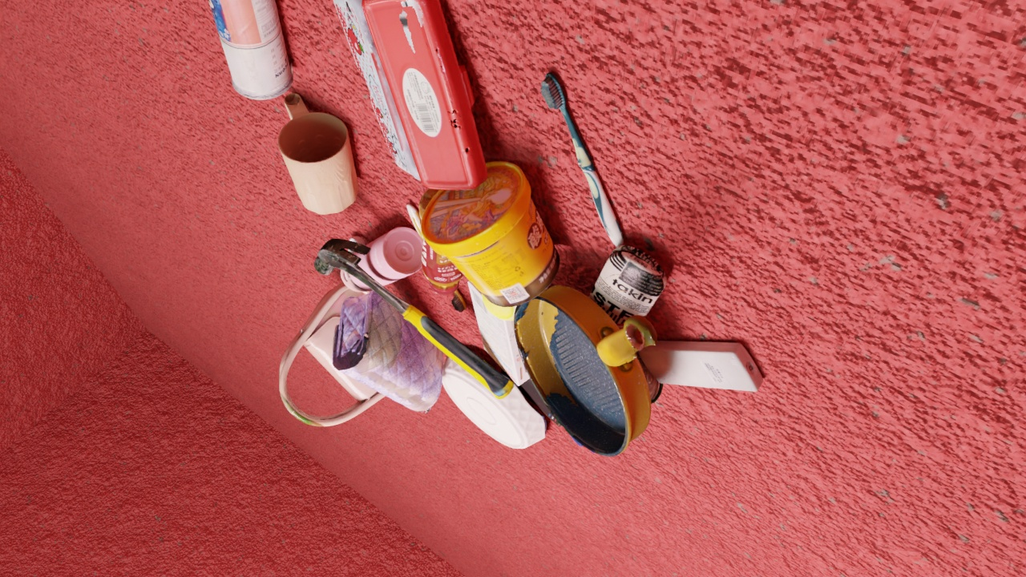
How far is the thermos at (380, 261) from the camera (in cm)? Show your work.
Edge pixels: (344, 284), (422, 240)
Real span across the view ≈ 12.8 cm
Apparent span = √((422 − 344)² + (284 − 240)²) = 90 px
Focal length ≈ 740 px
Depth = focal length × real span / apparent span = 740 × 12.8 / 90 = 105.2 cm
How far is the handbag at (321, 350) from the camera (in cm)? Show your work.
Edge pixels: (321, 299), (351, 419)
Real span across the view ≈ 20.4 cm
Apparent span = √((351 − 321)² + (419 − 299)²) = 124 px
Depth = focal length × real span / apparent span = 740 × 20.4 / 124 = 121.7 cm
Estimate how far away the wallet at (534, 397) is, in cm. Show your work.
Edge pixels: (527, 379), (555, 423)
Real span across the view ≈ 7.6 cm
Apparent span = √((555 − 527)² + (423 − 379)²) = 52 px
Depth = focal length × real span / apparent span = 740 × 7.6 / 52 = 108.2 cm
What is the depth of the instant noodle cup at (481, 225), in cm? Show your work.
Edge pixels: (456, 190), (519, 305)
Real span across the view ≈ 13.6 cm
Apparent span = √((519 − 456)² + (305 − 190)²) = 131 px
Depth = focal length × real span / apparent span = 740 × 13.6 / 131 = 76.8 cm
